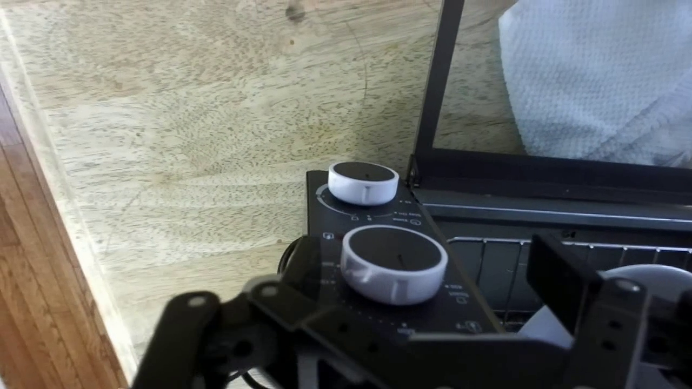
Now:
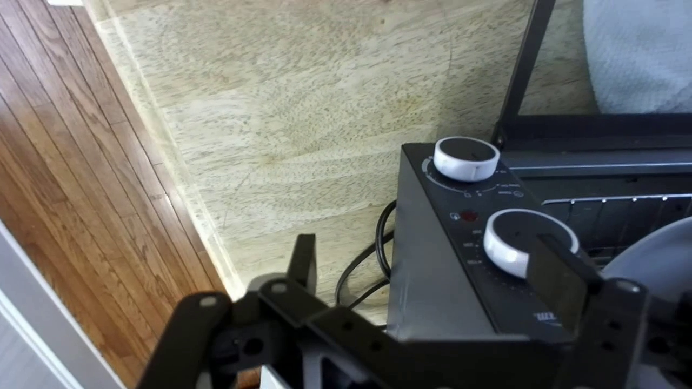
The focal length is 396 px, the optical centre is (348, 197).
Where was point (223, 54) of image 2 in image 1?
[116, 59]
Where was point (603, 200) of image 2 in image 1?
[521, 242]
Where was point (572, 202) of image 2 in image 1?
[484, 241]
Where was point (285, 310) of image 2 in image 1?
on the gripper
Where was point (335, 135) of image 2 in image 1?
[240, 158]
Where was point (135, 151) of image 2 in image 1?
hidden
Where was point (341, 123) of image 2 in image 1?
[247, 146]
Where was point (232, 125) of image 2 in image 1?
[123, 135]
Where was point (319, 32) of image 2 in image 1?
[224, 46]
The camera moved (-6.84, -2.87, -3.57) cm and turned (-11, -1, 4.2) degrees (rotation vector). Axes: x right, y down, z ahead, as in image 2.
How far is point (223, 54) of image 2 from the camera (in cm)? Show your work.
Same point in image 1: (116, 59)
Lens distortion: small
With the camera's turn undone = (116, 59) rotated by (11, 1, -4.2) degrees = (92, -12)
Shift in x = 92 - 223 = -131 px
Pixels from centre = 92 - 348 = -256 px
Depth = (focal length · move right - pixels from centre · move ahead) / shift = (396 · (-6.84) - (-256) · (-3.57)) / (-131) = (-2708.64 - 913.92) / (-131) = -3622.56 / (-131) = 27.7 cm
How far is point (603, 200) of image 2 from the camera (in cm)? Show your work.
Same point in image 1: (521, 242)
Lens distortion: small
With the camera's turn undone = (521, 242) rotated by (11, 1, -4.2) degrees = (529, 153)
Shift in x = 529 - 603 = -74 px
Pixels from centre = 529 - 348 = 181 px
Depth = (focal length · move right - pixels from centre · move ahead) / shift = (396 · (-6.84) - 181 · (-3.57)) / (-74) = (-2708.64 - (-646.17)) / (-74) = -2062.47 / (-74) = 27.9 cm
